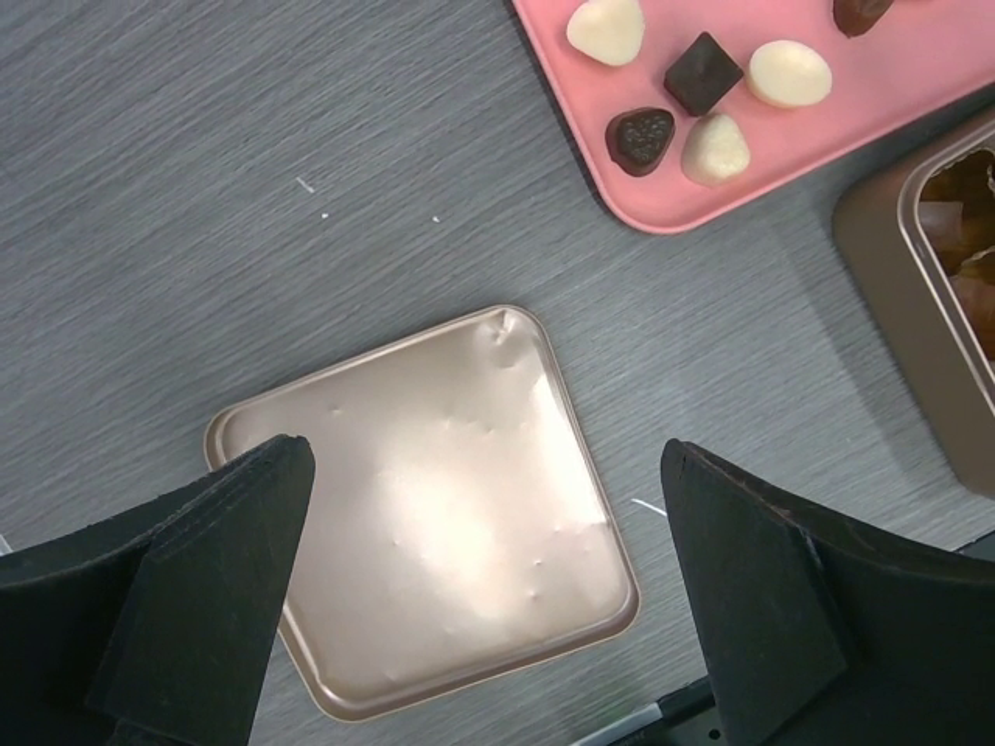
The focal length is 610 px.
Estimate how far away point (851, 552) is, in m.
0.08
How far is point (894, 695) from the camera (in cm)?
6.6
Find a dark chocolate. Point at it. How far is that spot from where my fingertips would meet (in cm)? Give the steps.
Where the fingertips would meet: at (485, 451), depth ≈ 14.9 cm
Dark chocolate: at (703, 73), depth ≈ 27.6 cm
Ahead = object depth - fingertip depth = 27.6 - 14.9 = 12.7 cm
Right of the fingertips ≈ 9.7 cm
Down from the fingertips ≈ -15.6 cm
Total distance = √(ahead² + right² + down²) = √(12.7² + 9.7² + (-15.6)²) = 22.3 cm
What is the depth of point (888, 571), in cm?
6.8
